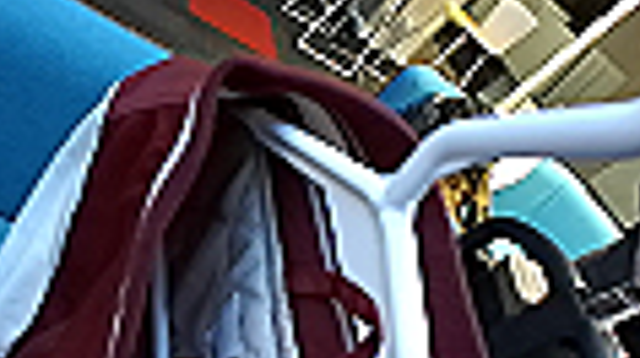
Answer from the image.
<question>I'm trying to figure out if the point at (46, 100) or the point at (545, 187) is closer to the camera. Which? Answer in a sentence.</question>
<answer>Between the point at (46, 100) and the point at (545, 187), the lens is nearest to the point at (46, 100).</answer>
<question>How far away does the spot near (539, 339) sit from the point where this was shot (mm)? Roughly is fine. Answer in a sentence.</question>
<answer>The distance from the camera to the spot near (539, 339) is 629 millimetres.</answer>
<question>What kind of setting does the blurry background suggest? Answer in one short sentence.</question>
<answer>It looks like a cluttered indoor space with many mixed items.</answer>
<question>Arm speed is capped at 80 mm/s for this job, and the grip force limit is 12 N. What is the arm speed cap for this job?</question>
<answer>80 mm/s</answer>
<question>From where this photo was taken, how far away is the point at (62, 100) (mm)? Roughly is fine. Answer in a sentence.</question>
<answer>The z-distance from the camera to the point at (62, 100) is 638 millimetres.</answer>
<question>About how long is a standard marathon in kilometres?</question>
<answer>About 42.2 km</answer>
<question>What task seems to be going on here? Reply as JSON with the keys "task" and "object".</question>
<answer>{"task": "handling clothing on a hanger", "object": "dark red garment"}</answer>
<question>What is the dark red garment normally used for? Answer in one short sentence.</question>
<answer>It is worn on the body as clothing.</answer>
